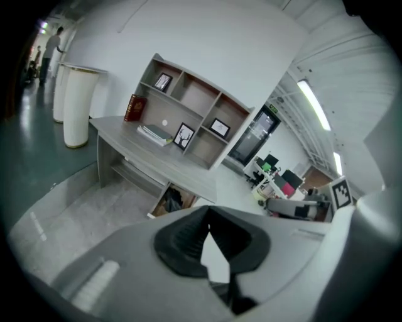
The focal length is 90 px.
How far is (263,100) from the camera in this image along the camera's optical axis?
655mm

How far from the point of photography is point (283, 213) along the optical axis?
0.147 meters

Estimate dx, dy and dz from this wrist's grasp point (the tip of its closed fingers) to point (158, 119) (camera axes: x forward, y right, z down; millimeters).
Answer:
(698, -430, -438)

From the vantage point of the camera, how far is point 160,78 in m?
0.631

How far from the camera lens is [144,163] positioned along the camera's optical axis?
465 millimetres

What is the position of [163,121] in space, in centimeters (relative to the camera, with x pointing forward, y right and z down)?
(81.3, -37.1, -36.3)

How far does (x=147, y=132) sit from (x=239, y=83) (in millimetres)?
852

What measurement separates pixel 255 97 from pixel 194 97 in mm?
517

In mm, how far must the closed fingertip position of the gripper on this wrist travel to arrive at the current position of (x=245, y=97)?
876

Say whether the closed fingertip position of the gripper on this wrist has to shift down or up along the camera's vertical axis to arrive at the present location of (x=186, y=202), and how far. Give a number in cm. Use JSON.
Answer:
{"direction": "down", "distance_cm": 22.3}

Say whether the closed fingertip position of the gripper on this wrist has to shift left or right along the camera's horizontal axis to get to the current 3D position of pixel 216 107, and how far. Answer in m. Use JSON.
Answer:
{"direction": "right", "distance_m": 0.107}

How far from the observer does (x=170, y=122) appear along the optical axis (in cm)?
81.2

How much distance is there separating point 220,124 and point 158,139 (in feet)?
1.741

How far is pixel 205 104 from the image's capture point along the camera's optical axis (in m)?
0.725

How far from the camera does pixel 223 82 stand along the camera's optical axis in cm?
63.5

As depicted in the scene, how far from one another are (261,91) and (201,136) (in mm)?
663

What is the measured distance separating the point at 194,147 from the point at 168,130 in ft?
0.978

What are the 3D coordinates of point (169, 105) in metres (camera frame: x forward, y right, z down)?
(0.746, -0.302, -0.496)

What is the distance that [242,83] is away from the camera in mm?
623

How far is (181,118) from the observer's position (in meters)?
0.790

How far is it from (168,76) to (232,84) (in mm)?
546

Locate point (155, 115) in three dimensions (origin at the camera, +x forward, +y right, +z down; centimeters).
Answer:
(79.1, -45.1, -42.6)
